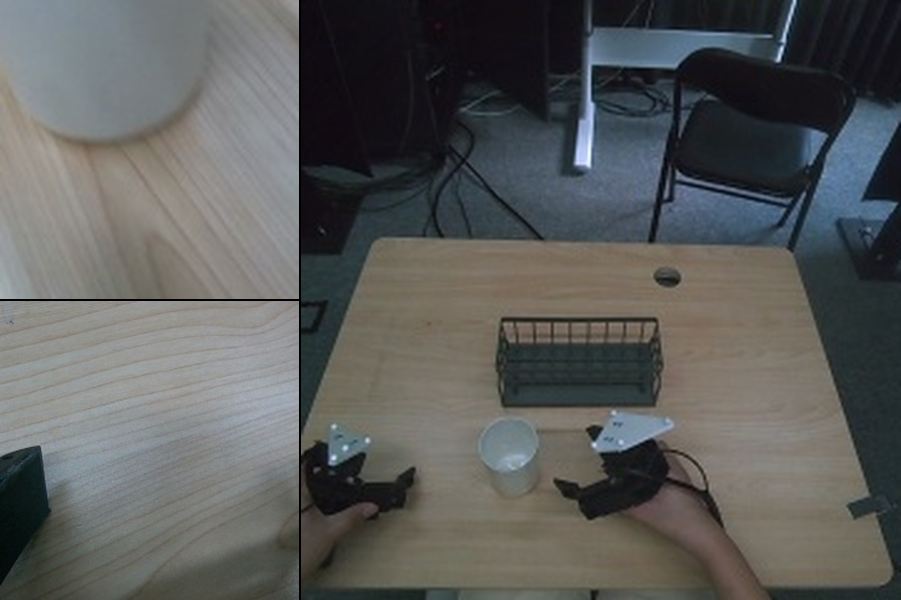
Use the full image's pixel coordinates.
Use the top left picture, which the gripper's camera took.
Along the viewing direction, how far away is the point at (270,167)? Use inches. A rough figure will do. 7
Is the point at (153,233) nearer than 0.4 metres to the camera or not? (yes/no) yes
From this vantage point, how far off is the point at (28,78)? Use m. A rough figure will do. 0.17
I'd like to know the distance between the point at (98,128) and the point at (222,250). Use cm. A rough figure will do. 5
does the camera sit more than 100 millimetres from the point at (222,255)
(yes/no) yes
